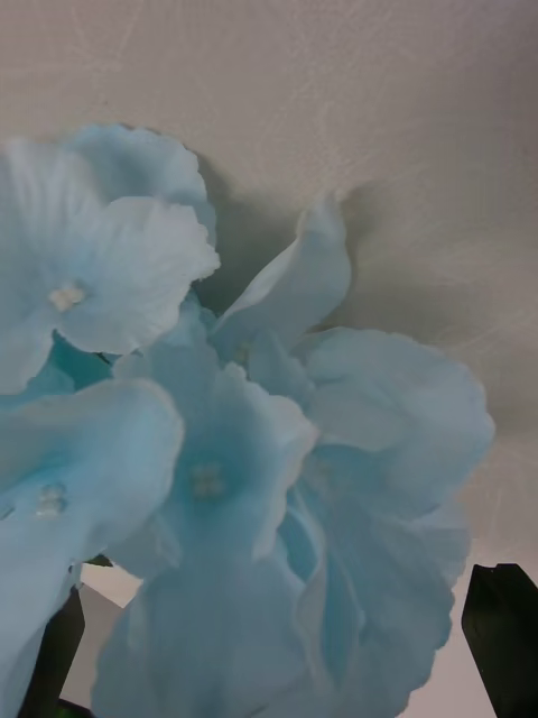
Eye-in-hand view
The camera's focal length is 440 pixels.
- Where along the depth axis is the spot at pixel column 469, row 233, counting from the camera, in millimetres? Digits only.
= 78
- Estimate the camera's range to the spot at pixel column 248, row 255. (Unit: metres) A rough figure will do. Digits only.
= 0.09
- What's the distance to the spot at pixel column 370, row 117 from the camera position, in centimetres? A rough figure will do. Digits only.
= 7
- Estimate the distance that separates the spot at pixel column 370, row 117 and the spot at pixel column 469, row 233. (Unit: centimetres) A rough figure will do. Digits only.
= 3
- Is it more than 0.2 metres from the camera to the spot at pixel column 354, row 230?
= No
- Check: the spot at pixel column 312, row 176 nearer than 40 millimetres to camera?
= No
